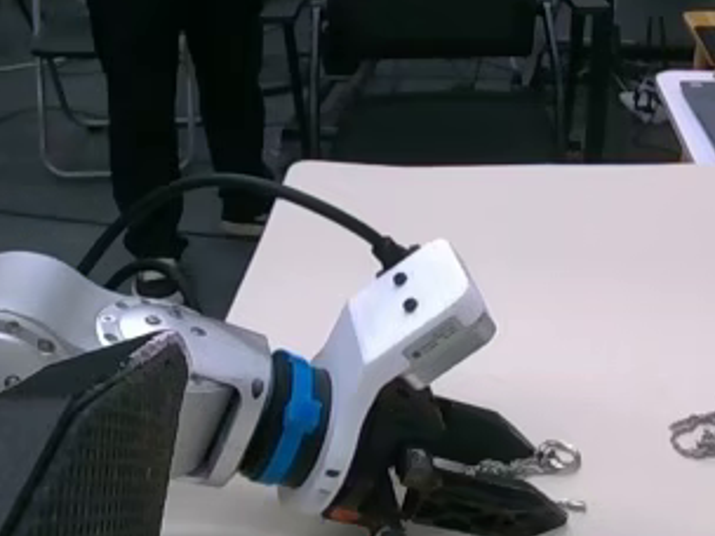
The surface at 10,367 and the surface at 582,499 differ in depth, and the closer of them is the surface at 10,367.
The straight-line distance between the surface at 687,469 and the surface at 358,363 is 178 mm.
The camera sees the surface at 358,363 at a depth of 327 mm.
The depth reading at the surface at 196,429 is 320 mm.
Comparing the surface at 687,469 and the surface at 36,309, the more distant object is the surface at 687,469.
